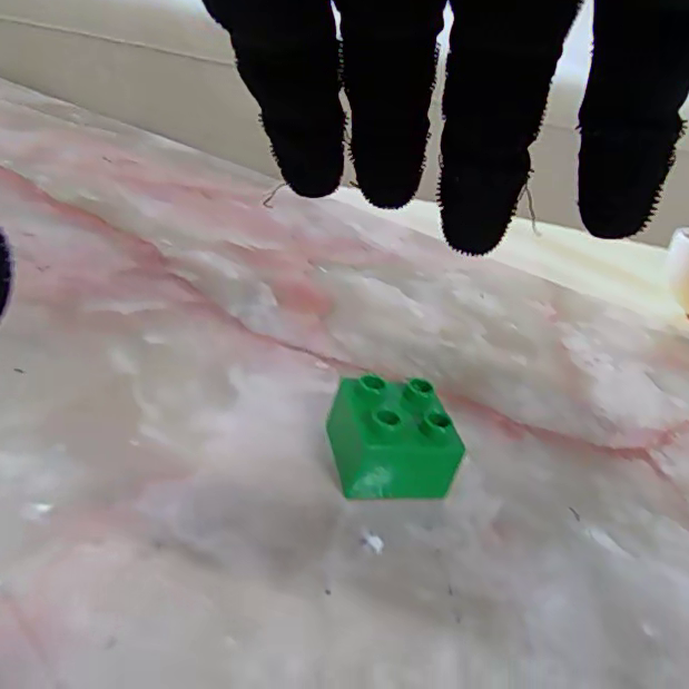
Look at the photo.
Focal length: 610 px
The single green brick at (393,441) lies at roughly 17.0 cm from the camera.
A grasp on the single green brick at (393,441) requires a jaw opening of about 4.0 cm.
